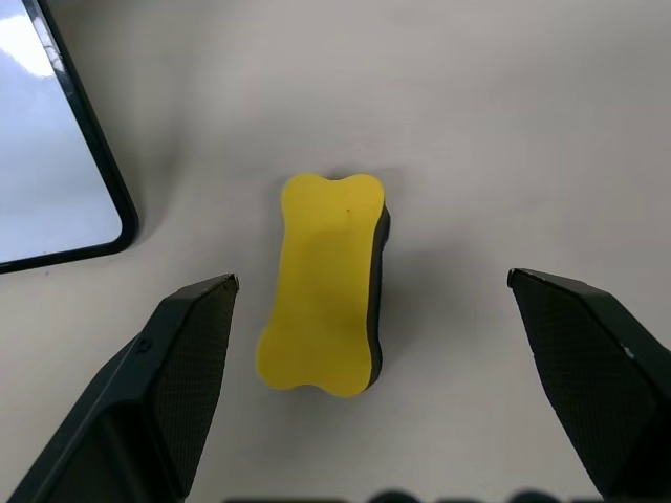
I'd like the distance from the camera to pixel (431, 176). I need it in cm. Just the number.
15
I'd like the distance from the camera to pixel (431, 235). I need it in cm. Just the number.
15
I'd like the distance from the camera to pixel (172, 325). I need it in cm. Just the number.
7
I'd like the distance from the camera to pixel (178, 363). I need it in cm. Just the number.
7
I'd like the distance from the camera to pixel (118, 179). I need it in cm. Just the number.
15
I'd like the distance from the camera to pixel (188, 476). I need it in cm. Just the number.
7
